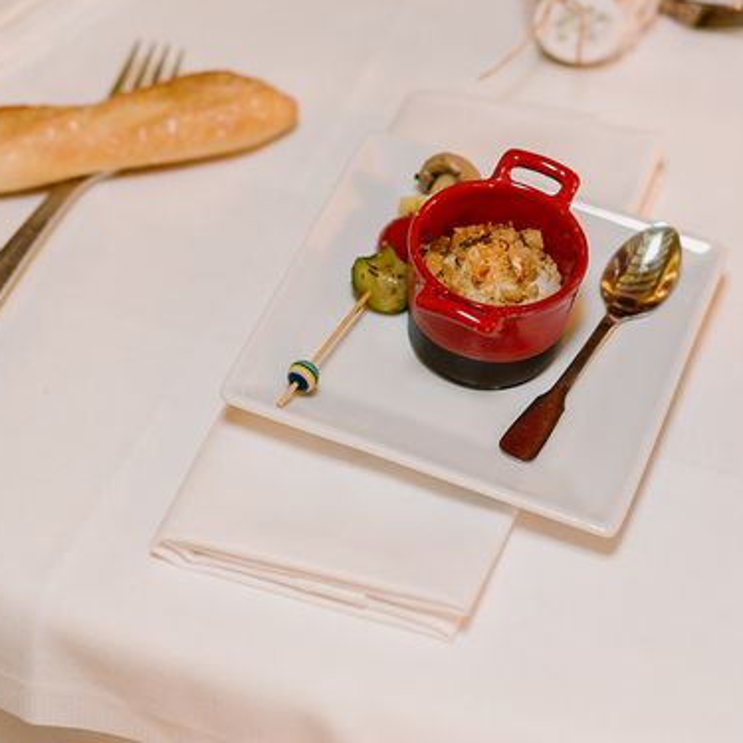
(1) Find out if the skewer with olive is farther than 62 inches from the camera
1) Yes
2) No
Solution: 2
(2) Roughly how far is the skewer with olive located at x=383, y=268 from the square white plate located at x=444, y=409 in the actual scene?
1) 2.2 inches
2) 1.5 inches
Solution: 1
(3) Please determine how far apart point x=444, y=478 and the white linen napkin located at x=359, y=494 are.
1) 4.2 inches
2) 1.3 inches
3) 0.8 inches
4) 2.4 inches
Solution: 2
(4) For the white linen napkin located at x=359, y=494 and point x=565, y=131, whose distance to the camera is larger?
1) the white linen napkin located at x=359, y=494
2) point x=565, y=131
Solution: 2
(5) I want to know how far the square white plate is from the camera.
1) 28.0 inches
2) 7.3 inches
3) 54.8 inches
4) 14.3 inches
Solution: 1
